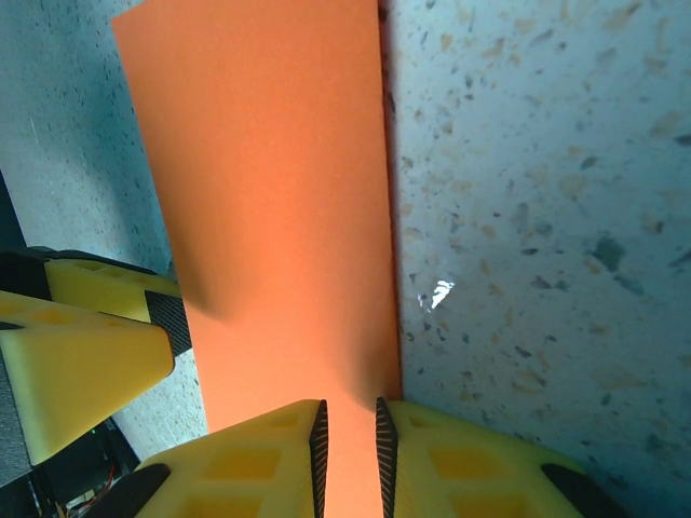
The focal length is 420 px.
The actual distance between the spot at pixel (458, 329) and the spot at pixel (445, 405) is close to 0.017 meters.
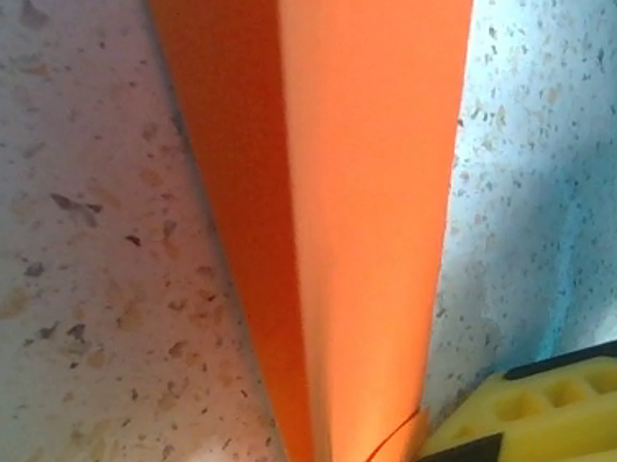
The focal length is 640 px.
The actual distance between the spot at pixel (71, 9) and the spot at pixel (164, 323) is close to 0.043 meters.
